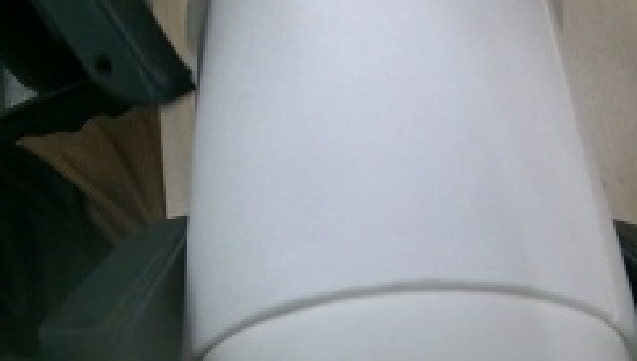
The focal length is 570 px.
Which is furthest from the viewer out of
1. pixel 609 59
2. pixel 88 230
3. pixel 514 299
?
pixel 88 230

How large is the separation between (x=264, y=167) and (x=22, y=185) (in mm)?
312

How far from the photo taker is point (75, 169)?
0.351 meters

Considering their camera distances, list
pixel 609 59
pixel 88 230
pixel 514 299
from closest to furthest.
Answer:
pixel 514 299 < pixel 609 59 < pixel 88 230

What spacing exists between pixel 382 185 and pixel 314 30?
0.026 metres

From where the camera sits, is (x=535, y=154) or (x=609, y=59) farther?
(x=609, y=59)

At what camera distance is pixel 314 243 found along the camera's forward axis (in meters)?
0.064

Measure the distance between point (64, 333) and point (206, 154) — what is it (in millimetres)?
31

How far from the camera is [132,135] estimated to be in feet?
1.219

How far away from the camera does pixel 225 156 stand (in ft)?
0.258

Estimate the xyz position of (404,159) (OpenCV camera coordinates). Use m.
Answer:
(0.010, -0.002, 0.067)

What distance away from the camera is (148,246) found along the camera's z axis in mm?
84

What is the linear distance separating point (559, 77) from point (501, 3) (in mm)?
14

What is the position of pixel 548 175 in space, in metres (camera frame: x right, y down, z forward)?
(0.029, -0.001, 0.071)

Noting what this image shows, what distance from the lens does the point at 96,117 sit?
1.404ft

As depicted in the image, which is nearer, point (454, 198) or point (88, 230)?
point (454, 198)

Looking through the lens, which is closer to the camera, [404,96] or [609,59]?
[404,96]

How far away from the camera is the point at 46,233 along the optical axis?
32.5 cm

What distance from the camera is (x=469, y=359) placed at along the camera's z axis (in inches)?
2.19

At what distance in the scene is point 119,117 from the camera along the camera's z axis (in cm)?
39.7

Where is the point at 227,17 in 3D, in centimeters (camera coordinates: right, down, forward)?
(-1.4, -2.5, 9.2)

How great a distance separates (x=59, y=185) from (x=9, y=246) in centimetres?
4.7
